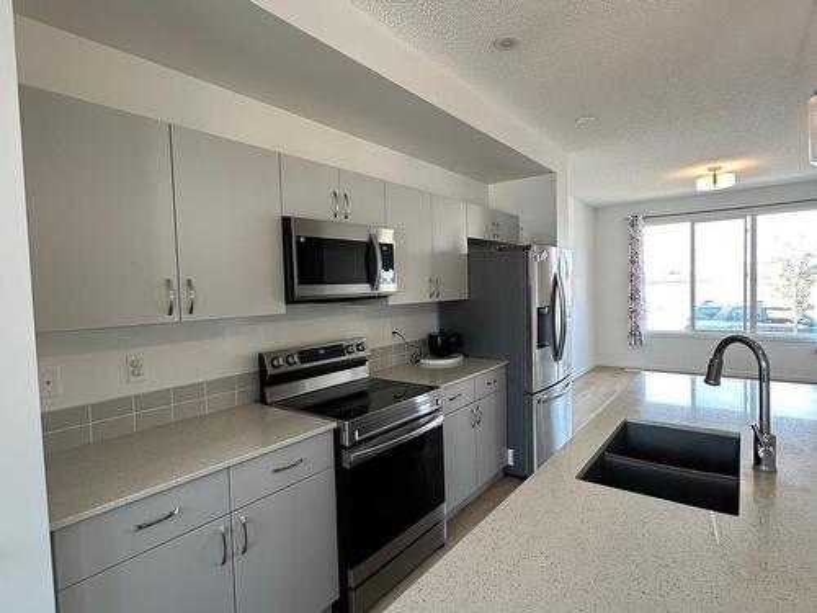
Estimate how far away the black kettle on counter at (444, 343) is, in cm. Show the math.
Endpoints: (426, 343), (462, 343)
Actual span ≈ 26.1 cm
Span in pixels = 462 − 426 = 36 px
Focal length ≈ 460 px
Distance = focal length × actual span ÷ span in pixels = 460 × 26.1 ÷ 36 = 333.5 cm
